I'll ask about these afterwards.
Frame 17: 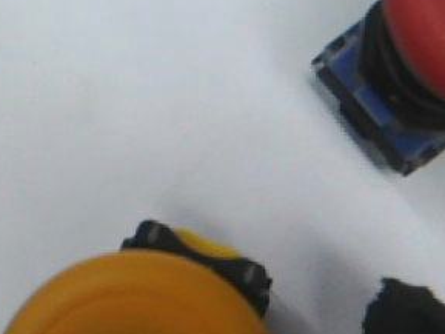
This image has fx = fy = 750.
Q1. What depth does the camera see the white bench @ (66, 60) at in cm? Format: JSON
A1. {"estimate_cm": 17.4}

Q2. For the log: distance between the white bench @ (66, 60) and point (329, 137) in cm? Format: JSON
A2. {"estimate_cm": 6.3}

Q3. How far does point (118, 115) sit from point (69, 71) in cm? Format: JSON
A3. {"estimate_cm": 1.5}

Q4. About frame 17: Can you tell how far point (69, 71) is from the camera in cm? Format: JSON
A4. {"estimate_cm": 17.4}

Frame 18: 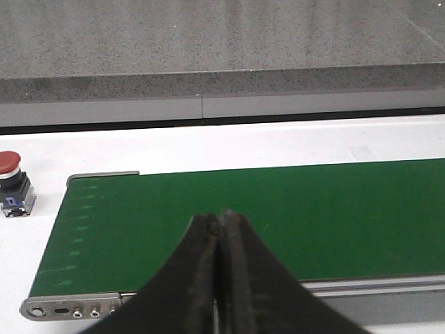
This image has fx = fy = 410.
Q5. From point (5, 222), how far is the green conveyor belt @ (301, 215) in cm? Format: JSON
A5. {"estimate_cm": 35.3}

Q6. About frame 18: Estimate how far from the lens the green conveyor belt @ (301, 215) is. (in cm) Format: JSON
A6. {"estimate_cm": 40.8}

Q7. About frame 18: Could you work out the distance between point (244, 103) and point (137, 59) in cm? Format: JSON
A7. {"estimate_cm": 18.1}

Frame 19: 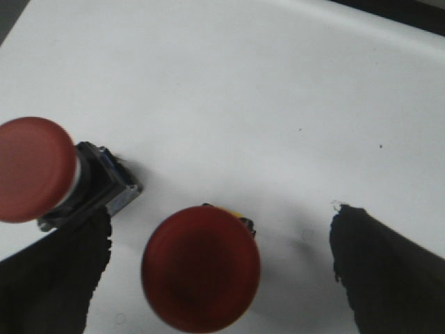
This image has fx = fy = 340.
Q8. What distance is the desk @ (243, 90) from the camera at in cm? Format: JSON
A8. {"estimate_cm": 20.5}

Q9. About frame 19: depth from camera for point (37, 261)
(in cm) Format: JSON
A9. {"estimate_cm": 7.2}

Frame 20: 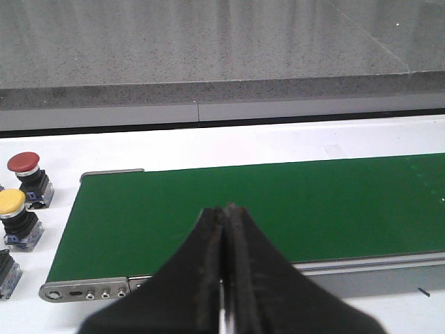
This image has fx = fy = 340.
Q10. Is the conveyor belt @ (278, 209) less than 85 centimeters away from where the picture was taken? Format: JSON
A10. {"estimate": true}

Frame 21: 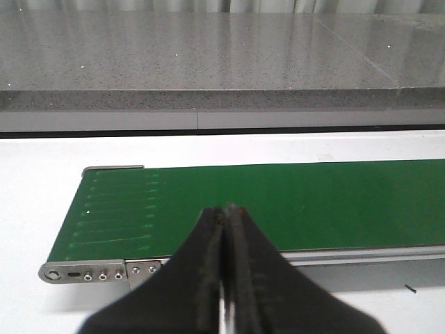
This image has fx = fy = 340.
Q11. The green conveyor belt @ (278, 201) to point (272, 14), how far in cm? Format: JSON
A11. {"estimate_cm": 89.7}

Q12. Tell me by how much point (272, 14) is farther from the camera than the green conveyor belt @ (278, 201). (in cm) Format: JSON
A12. {"estimate_cm": 72.9}

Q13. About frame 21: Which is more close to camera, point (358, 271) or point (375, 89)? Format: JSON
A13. {"estimate": "point (358, 271)"}

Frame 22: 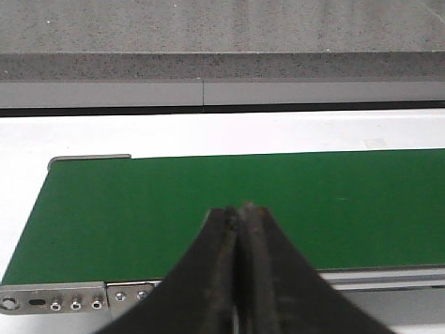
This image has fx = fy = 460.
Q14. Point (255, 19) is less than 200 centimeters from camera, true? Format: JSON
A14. {"estimate": true}

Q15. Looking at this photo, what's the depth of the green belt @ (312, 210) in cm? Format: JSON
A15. {"estimate_cm": 40.5}

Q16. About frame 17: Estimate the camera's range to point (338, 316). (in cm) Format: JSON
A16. {"estimate_cm": 16.8}

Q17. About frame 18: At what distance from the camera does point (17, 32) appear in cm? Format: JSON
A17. {"estimate_cm": 72.3}

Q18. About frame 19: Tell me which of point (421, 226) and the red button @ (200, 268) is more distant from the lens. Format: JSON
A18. {"estimate": "point (421, 226)"}

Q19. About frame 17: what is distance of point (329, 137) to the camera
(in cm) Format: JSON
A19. {"estimate_cm": 17.1}

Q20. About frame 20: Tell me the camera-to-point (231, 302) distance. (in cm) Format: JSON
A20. {"estimate_cm": 9.5}

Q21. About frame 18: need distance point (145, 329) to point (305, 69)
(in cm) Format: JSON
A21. {"estimate_cm": 57.7}

